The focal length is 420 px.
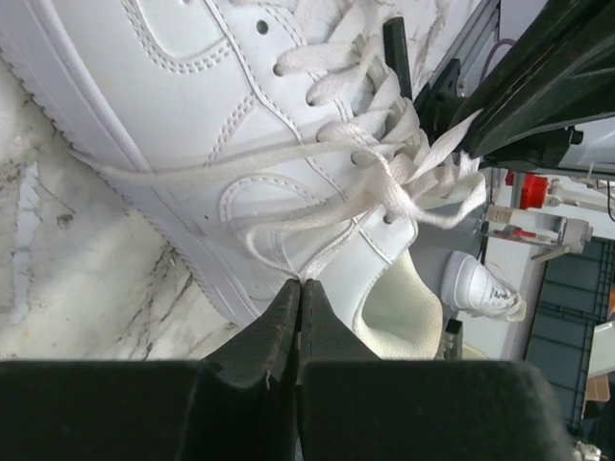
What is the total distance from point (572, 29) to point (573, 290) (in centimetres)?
269.8

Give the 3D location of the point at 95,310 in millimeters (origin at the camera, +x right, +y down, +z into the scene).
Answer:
(-88, 33, 175)

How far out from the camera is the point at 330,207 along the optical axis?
14.9cm

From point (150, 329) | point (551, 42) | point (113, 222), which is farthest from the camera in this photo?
point (150, 329)

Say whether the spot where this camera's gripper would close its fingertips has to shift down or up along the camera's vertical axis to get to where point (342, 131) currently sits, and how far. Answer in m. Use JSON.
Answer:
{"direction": "up", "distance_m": 0.053}

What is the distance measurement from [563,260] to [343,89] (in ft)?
9.306

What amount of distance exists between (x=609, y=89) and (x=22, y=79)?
20.3 centimetres

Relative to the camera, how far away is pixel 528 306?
2.349m

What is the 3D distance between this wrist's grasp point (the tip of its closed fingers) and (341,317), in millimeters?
40

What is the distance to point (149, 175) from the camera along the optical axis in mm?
146

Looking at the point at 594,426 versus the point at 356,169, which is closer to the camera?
the point at 356,169

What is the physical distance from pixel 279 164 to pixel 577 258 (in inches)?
112.97

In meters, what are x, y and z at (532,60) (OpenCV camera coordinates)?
(0.071, -0.053, 0.127)

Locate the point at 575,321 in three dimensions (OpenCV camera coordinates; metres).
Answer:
(1.483, 0.502, 2.219)

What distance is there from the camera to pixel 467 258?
709mm

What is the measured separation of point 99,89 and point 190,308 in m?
0.126

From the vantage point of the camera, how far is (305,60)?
0.132 meters

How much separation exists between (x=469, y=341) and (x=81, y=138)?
8.093 ft

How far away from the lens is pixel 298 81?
5.22 inches

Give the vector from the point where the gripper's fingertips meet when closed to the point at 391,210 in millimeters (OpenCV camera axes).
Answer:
(31, -27, -5)

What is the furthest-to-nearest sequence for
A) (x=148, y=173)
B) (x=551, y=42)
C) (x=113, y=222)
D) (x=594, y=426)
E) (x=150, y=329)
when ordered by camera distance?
(x=594, y=426)
(x=150, y=329)
(x=113, y=222)
(x=148, y=173)
(x=551, y=42)

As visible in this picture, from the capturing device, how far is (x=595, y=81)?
0.480 feet

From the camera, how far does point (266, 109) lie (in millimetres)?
134

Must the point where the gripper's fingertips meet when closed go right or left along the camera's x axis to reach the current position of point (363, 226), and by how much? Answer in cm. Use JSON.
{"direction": "right", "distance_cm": 2.2}

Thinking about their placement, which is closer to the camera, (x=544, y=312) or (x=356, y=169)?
(x=356, y=169)

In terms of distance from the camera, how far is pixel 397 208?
0.465 ft

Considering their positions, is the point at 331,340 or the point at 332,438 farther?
the point at 331,340
